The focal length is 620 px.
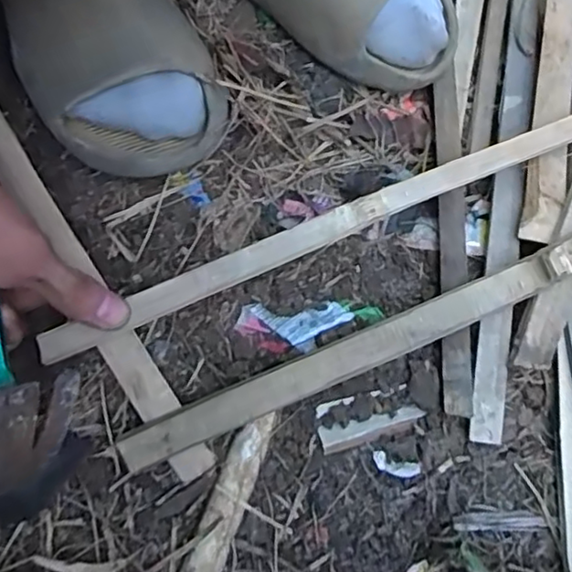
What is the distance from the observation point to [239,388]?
366 millimetres

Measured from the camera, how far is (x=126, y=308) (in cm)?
36.6

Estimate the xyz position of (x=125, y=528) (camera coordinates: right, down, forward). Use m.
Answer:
(-0.082, 0.125, 0.382)

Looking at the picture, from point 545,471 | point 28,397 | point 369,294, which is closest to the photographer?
point 28,397

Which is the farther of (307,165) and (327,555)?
(307,165)

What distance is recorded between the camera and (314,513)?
366mm

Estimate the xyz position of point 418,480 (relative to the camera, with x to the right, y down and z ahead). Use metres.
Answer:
(0.075, 0.103, 0.358)

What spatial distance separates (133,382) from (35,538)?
0.309 ft

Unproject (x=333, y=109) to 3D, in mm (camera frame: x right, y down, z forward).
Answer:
(34, -126, 425)

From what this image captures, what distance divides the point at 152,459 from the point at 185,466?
0.021 m

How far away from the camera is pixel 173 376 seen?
0.395 metres

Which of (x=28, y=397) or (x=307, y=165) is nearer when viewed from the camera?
(x=28, y=397)

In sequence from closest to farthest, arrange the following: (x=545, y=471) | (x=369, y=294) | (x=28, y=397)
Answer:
(x=28, y=397) → (x=545, y=471) → (x=369, y=294)

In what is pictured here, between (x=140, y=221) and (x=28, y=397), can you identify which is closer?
(x=28, y=397)

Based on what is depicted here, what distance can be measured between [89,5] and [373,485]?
33.6 centimetres

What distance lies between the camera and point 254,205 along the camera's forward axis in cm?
41.0

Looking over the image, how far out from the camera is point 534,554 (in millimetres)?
345

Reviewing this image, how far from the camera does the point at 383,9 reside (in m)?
0.384

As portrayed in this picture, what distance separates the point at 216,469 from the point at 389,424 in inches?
3.90

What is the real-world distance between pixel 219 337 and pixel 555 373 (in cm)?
20.0

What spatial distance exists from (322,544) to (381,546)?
0.032m

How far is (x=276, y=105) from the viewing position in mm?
416

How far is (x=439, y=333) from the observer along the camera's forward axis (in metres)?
0.354
